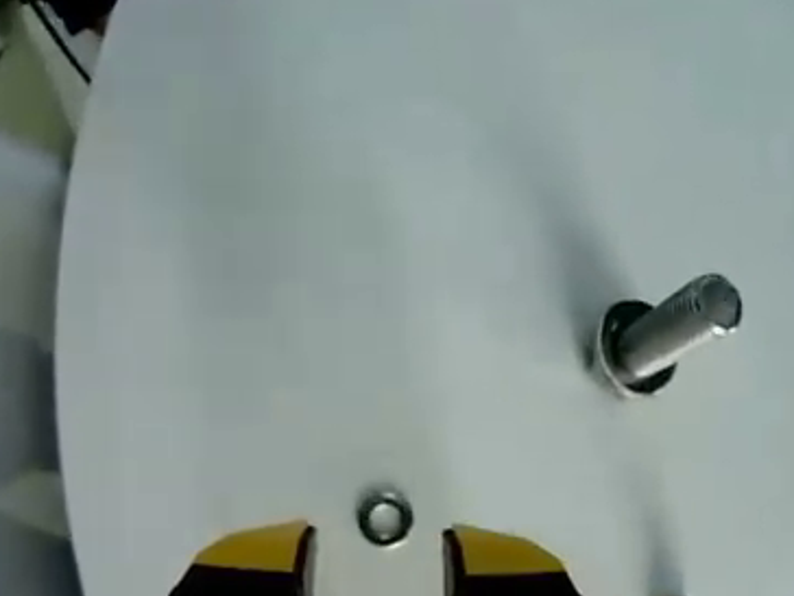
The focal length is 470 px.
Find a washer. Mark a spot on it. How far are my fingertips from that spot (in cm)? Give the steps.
Where the fingertips would meet: at (371, 541), depth ~ 12.5 cm
Washer: at (385, 518), depth ~ 14.8 cm
Forward = object depth - fingertip depth = 14.8 - 12.5 = 2.3 cm
Right of the fingertips ~ 0.5 cm
Down from the fingertips ~ 0.2 cm
Straight-line distance = sqrt(forward**2 + right**2 + down**2) = sqrt(2.3**2 + 0.5**2 + 0.2**2) = 2.4 cm
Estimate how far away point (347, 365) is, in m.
0.165
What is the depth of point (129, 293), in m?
0.182
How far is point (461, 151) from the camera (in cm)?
19.0
